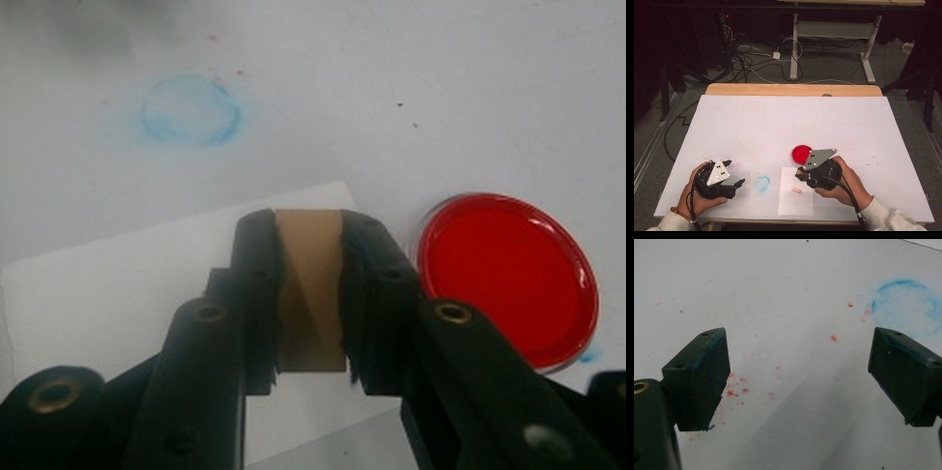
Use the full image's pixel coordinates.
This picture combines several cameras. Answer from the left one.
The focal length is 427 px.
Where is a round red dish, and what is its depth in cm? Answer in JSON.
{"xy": [507, 280], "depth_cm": 17.6}
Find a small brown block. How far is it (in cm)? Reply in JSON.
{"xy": [310, 302], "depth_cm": 9.7}
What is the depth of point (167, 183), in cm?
19.4
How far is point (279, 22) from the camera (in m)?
0.245
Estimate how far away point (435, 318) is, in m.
0.071
